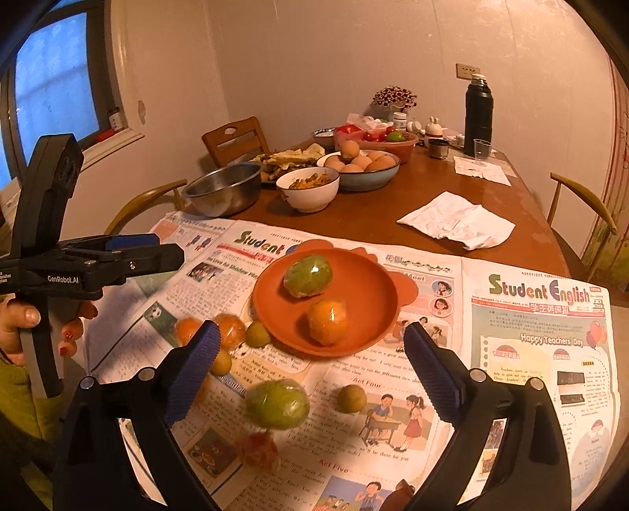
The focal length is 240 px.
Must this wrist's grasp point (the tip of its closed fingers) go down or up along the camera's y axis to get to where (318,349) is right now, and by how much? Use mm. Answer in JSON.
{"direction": "down", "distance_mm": 44}

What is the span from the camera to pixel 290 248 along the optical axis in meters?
0.346

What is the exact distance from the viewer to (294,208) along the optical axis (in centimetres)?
42.0

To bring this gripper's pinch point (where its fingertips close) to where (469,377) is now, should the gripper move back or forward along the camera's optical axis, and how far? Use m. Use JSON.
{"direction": "back", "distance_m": 0.064}

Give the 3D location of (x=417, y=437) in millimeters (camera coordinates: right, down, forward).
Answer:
(82, 138, 136)

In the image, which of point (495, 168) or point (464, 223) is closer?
point (464, 223)

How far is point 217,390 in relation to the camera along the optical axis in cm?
19.1

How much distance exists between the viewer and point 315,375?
0.196 meters

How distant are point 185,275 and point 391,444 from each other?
34.2cm

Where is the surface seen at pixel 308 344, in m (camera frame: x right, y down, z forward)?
(-0.003, 0.080, 0.216)

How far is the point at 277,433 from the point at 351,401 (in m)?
0.067

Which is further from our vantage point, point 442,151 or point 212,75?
point 212,75

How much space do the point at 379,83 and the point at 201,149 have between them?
1.020 meters

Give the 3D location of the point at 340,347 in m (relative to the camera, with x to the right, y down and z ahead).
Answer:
(0.026, 0.079, 0.207)

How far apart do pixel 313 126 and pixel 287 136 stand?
0.175 metres

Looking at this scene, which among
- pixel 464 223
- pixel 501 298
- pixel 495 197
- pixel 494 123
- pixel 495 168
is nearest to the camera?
pixel 501 298

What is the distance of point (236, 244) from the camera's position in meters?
0.372

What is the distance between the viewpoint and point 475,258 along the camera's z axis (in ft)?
0.913

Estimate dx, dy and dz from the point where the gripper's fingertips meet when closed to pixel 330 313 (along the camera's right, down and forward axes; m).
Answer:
(0.014, 0.010, 0.071)

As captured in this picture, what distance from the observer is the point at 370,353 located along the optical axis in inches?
8.09

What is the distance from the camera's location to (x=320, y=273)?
0.824 feet

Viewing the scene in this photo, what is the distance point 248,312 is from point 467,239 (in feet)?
0.987

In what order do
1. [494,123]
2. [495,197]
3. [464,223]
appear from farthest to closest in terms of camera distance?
[494,123]
[495,197]
[464,223]

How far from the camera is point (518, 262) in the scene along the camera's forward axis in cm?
25.5

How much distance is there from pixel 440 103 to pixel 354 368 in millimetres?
1173

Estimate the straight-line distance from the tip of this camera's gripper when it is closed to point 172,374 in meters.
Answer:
0.079

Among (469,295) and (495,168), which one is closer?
(469,295)
